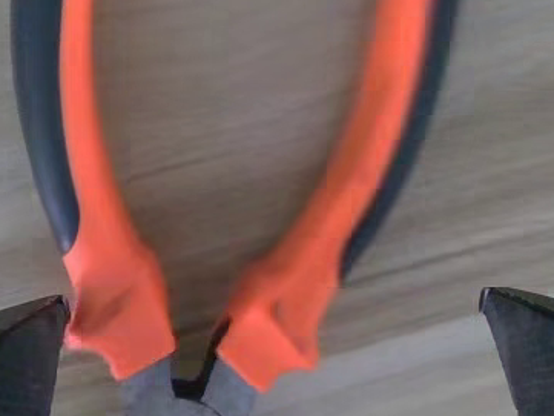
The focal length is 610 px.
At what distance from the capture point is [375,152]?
104mm

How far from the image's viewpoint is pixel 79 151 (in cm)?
9.1

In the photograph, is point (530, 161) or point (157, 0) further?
point (530, 161)

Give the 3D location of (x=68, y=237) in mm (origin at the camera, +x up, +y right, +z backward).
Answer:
(-5, -33, -93)

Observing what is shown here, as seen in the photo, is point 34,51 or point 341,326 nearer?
point 34,51

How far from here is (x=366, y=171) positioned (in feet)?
0.341

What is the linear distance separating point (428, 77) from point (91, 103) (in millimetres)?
55

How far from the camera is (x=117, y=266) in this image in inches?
3.74

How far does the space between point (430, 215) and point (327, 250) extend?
1.11 inches

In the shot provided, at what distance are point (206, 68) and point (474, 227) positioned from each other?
0.062m

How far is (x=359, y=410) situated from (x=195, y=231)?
0.059 m

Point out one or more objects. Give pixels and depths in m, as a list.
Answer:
- pliers (123, 298): 0.096 m

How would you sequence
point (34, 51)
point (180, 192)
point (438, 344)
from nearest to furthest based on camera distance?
point (34, 51)
point (180, 192)
point (438, 344)

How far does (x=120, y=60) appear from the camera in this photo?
3.97 inches

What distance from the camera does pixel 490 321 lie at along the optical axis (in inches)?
4.10

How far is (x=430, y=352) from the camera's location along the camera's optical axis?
0.134 m

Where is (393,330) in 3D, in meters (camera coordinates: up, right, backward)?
(-0.026, 0.025, -0.130)

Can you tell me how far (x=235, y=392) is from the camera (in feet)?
0.347
